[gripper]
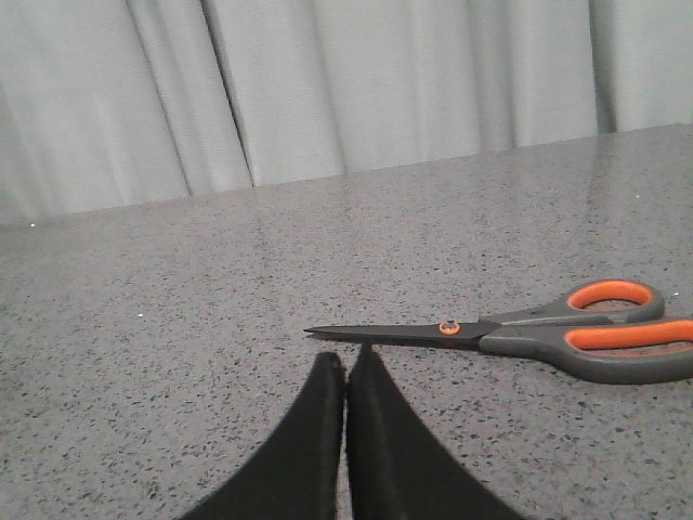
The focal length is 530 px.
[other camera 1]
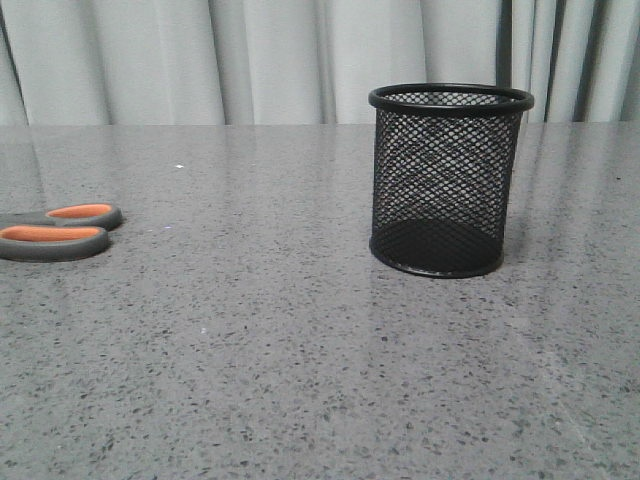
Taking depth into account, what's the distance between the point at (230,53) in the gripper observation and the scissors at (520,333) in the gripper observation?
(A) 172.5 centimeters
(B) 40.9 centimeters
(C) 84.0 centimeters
(B) 40.9 centimeters
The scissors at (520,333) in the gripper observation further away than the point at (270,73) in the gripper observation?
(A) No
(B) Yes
(A) No
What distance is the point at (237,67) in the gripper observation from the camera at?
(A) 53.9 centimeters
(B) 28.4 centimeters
(A) 53.9 centimeters
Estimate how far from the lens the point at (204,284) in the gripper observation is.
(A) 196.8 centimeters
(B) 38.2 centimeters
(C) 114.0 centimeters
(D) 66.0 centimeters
(B) 38.2 centimeters
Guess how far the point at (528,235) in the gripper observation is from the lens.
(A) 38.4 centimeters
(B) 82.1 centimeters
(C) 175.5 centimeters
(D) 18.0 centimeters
(A) 38.4 centimeters
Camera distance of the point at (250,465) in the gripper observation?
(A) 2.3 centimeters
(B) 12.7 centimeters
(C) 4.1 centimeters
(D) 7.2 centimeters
(D) 7.2 centimeters
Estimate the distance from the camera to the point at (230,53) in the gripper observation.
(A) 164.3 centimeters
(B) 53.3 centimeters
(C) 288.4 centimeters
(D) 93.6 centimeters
(B) 53.3 centimeters
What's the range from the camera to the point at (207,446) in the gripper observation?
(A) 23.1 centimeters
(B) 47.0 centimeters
(A) 23.1 centimeters
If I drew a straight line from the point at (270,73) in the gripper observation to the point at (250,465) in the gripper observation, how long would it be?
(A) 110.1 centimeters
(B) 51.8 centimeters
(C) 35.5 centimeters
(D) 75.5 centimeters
(B) 51.8 centimeters
